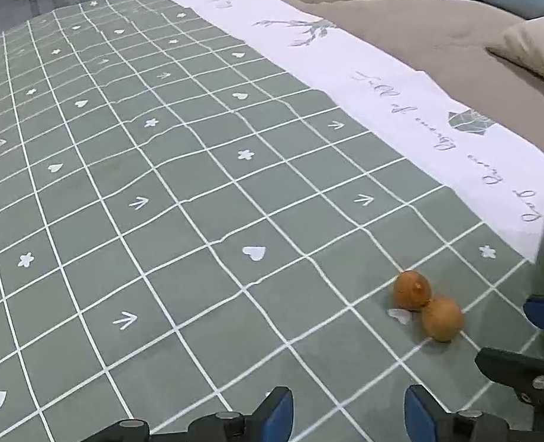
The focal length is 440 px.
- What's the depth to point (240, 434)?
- 10 centimetres.
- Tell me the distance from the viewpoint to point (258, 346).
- 25 centimetres.
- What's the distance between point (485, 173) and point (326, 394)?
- 26 centimetres.
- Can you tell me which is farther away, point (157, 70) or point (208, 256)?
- Point (157, 70).
